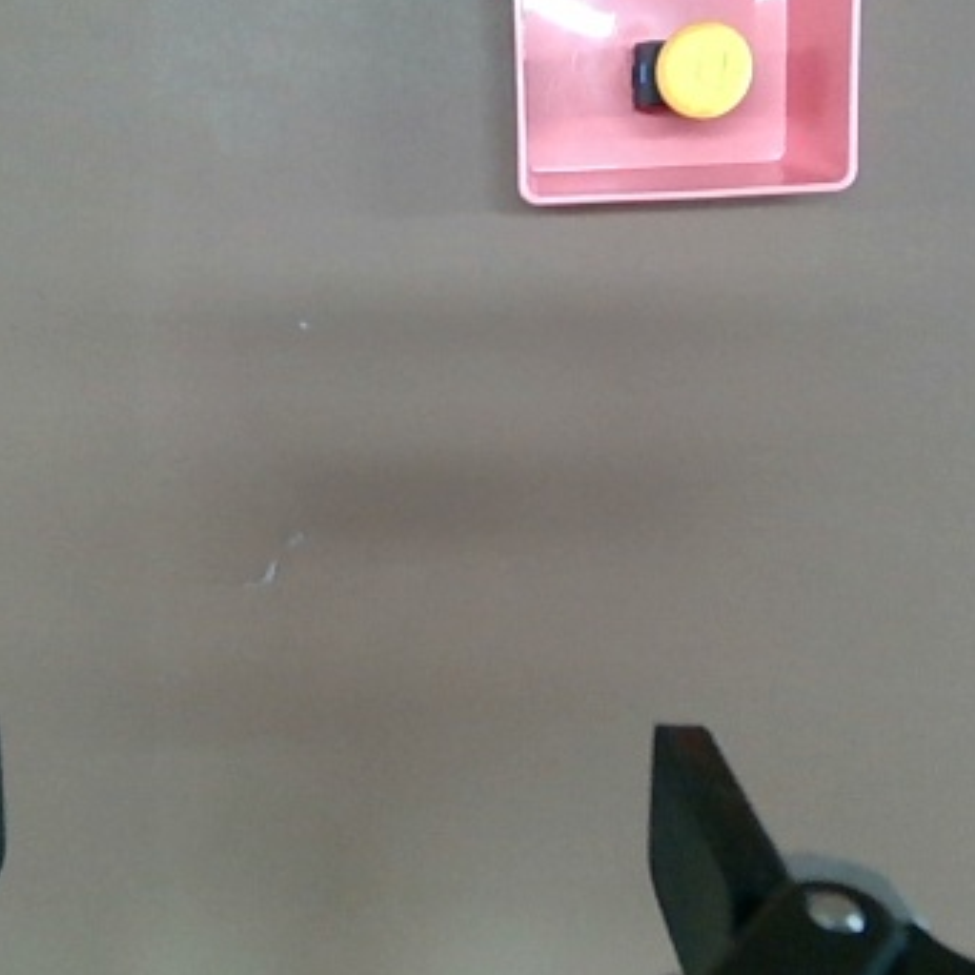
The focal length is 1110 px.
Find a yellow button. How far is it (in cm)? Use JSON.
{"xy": [704, 61], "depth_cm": 45.4}
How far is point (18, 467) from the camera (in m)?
0.575
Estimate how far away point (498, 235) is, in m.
0.549
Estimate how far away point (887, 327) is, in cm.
55.6
